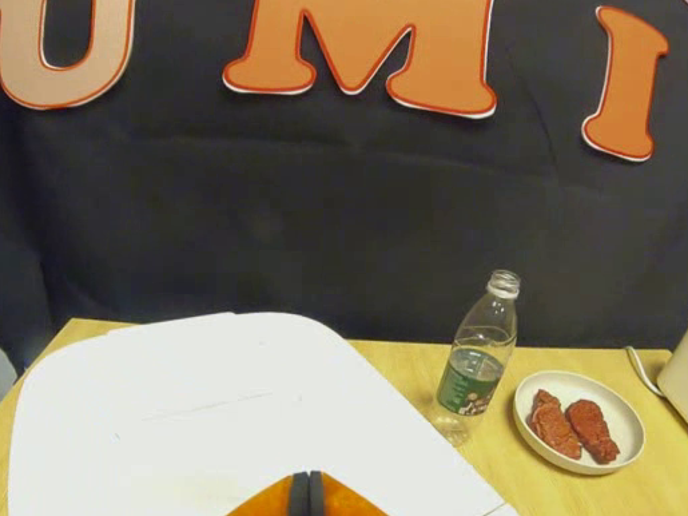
Prompt: Which object, the point at (122, 56) or the point at (635, 318), has more distance to the camera?
A: the point at (635, 318) B: the point at (122, 56)
Response: A

Prompt: Work out how far the point at (539, 415) is from the camera's viewpoint.
A: 44.9 centimetres B: 80.8 centimetres
Response: A

Prompt: What's the depth to the white plate @ (580, 423)?
A: 62.5 centimetres B: 44.0 centimetres
Response: B

